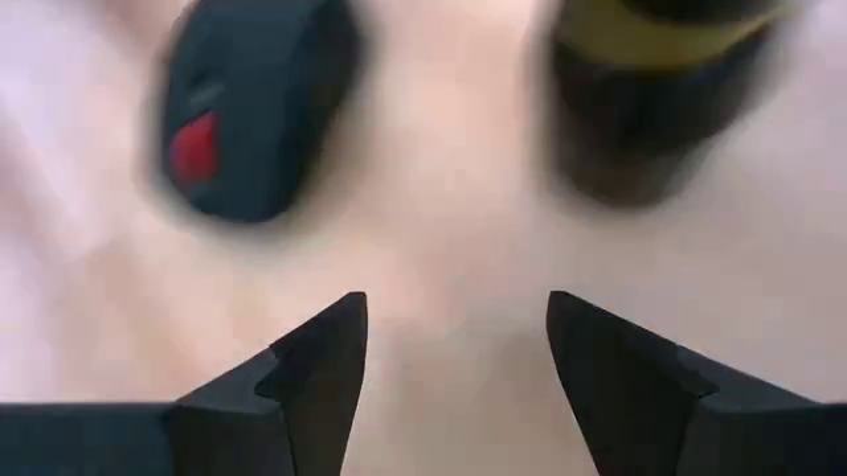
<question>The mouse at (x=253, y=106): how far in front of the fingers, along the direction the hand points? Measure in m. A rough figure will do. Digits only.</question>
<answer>0.04</answer>
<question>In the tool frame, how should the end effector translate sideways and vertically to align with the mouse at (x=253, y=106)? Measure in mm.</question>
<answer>left: 60 and up: 48</answer>
